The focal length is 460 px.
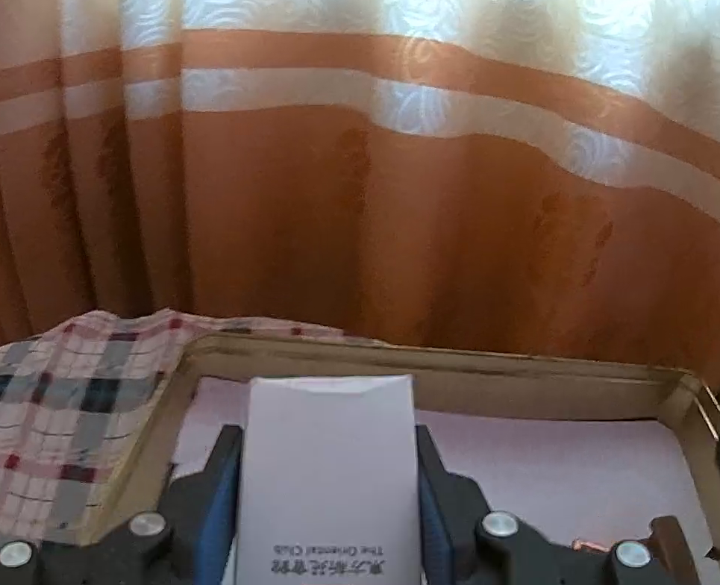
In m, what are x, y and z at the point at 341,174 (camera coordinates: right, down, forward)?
(-0.015, -0.099, 0.377)

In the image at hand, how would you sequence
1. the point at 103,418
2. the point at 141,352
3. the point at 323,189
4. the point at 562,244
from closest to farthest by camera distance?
the point at 103,418 → the point at 141,352 → the point at 562,244 → the point at 323,189

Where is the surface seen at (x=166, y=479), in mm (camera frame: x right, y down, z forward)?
(-90, 87, 187)

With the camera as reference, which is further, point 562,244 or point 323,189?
point 323,189

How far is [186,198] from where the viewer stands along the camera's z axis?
362 millimetres

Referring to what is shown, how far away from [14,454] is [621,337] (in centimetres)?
47.1

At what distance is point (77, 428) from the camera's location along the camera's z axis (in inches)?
8.27

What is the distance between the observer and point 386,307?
365 mm

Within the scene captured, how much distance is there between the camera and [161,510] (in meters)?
0.076

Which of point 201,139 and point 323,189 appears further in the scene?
point 323,189

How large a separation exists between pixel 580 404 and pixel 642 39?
0.778 feet

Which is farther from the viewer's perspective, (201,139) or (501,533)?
(201,139)

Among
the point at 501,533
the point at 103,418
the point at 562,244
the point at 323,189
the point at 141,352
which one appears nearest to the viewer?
the point at 501,533

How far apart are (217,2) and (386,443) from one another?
1.040 ft

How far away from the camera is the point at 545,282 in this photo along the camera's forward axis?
0.331 meters

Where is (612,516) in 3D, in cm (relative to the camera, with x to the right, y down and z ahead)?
(13.0, 10.8, 18.3)

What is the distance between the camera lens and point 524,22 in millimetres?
306

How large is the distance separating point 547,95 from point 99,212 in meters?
0.434

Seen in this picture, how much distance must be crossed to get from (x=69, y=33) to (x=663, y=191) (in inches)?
21.89

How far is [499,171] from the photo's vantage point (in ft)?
1.140

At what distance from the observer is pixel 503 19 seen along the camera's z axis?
0.310 metres

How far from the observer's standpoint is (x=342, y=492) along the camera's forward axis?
0.091 meters

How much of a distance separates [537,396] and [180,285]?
34.3 centimetres
